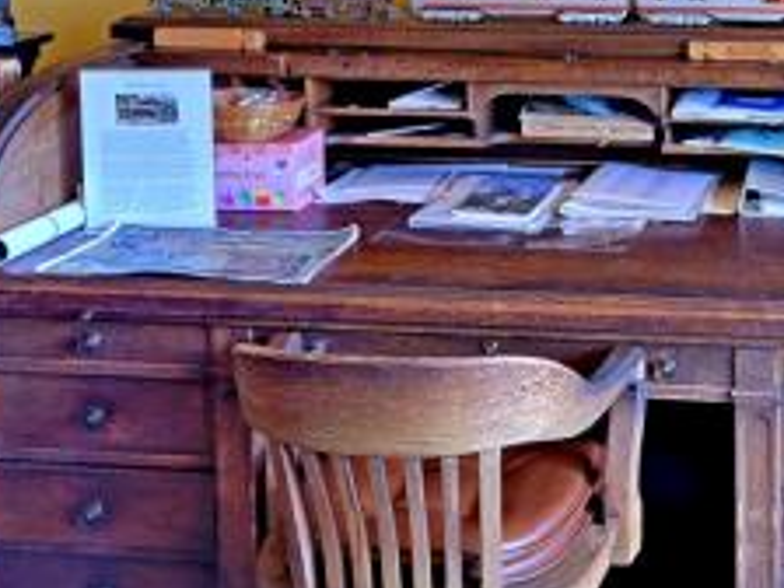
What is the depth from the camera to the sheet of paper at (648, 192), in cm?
285.8
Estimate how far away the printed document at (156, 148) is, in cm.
280.3
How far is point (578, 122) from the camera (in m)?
2.928
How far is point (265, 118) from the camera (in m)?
2.878
